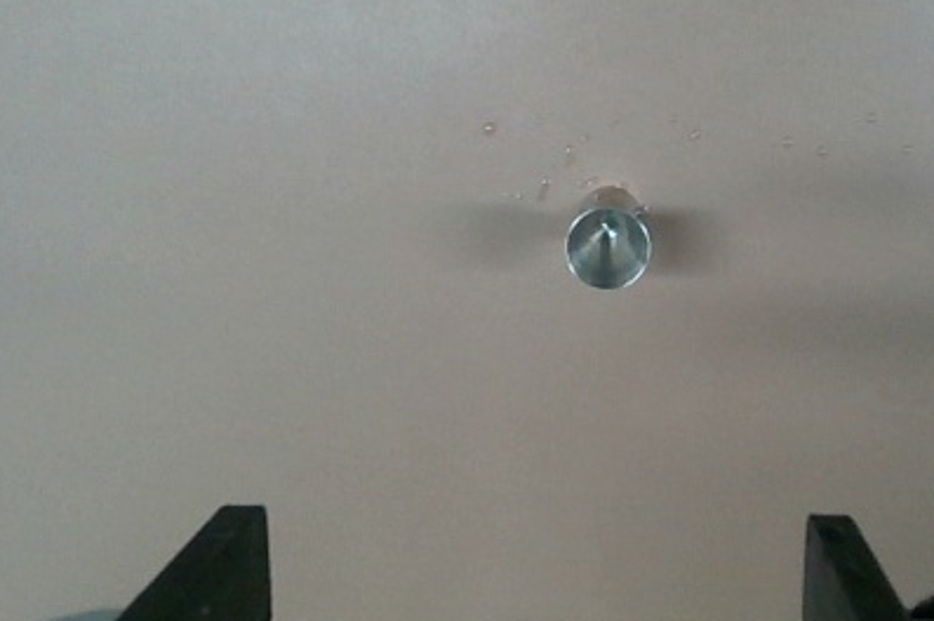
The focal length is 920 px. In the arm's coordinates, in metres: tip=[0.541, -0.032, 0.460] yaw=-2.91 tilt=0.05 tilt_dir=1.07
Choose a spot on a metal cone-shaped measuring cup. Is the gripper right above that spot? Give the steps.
Metal cone-shaped measuring cup: pixel (612, 234)
Going straight down, the gripper lands at: (603, 224)
Offset right in the picture ≈ 0.006 m
Offset up in the picture ≈ -0.006 m
Picture right, in the arm's axes = (cos(yaw), sin(yaw)) = (cos(-2.91), sin(-2.91)) = (-0.973, -0.230)
Picture up, in the arm's axes = (-sin(yaw), cos(yaw)) = (0.230, -0.973)
Move = offset right * picture right + offset up * picture up = 0.006 * (-0.973, -0.230) + (-0.006) * (0.230, -0.973) = (-0.007, 0.004) m
Goal = tip + move = (0.541, -0.032) + (-0.007, 0.004) = (0.534, -0.028) m
Length of the move = sqrt((-0.007)^2 + 0.004^2) = 0.008 m
Lined up (within 0.02 m)? 0.008 < 0.02, so yes
